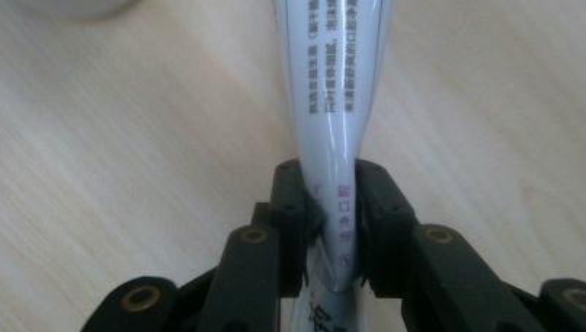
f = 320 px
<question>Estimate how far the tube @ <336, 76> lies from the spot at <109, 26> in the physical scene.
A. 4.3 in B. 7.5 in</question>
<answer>A</answer>
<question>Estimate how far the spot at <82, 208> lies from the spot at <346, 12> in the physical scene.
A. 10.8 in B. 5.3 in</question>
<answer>B</answer>
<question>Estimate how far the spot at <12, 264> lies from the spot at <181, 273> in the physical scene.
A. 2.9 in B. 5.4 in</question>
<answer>A</answer>
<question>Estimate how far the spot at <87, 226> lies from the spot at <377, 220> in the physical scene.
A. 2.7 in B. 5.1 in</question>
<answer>B</answer>
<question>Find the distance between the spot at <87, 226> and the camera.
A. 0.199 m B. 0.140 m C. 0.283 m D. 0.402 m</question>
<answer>B</answer>
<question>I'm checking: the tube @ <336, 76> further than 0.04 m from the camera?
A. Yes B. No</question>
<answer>A</answer>
